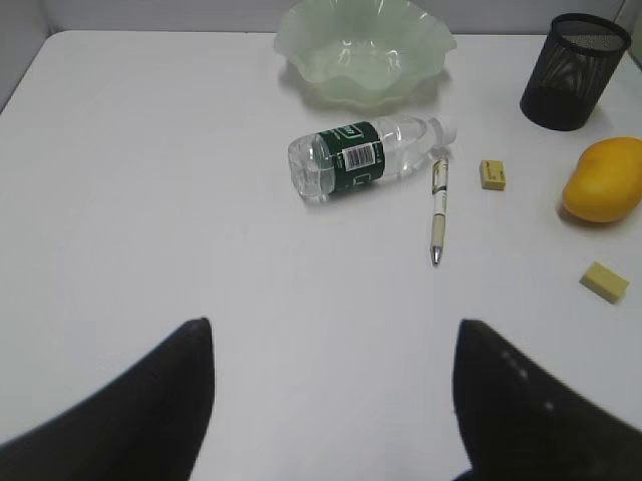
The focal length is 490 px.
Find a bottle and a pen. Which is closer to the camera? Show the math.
Bottle: pixel (333, 160), depth ~ 44.2 cm
Pen: pixel (439, 169), depth ~ 50.5 cm
Comparison: 44.2 < 50.5
Closer to the camera: bottle
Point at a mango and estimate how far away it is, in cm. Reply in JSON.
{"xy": [603, 190], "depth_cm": 43.8}
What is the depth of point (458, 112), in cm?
58.3
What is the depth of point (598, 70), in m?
0.51
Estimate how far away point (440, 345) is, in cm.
38.0
